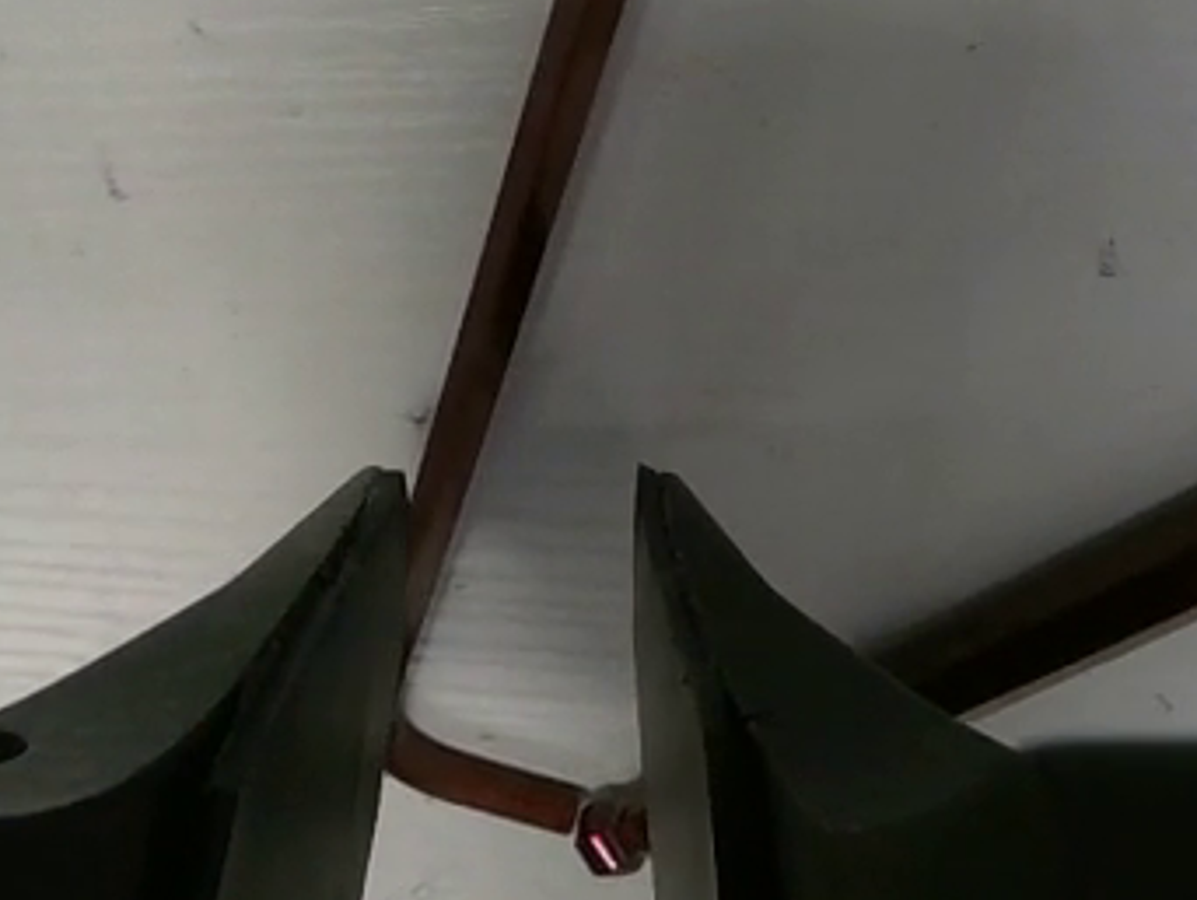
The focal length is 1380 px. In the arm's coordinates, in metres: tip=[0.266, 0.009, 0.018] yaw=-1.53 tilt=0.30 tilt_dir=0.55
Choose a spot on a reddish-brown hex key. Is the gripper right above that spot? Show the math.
Reddish-brown hex key: pixel (558, 120)
Going straight down, the gripper lands at: (532, 448)
Error right in the picture ≈ 0.004 m
Error up in the picture ≈ 0.043 m
Picture right, in the arm's axes = (cos(yaw), sin(yaw)) = (cos(-1.53), sin(-1.53)) = (0.041, -0.999)
Picture up, in the arm's axes = (-sin(yaw), cos(yaw)) = (0.999, 0.041)
Move = error right × picture right + error up × picture up = 0.004 × (0.041, -0.999) + 0.043 × (0.999, 0.041) = (0.043, -0.002) m
Goal = tip + move = (0.266, 0.009) + (0.043, -0.002) = (0.309, 0.007) m
Length of the move = √(0.043² + (-0.002)²) = 0.043 m
Lined up (within 0.02 m)? 0.043 ≥ 0.02, so no
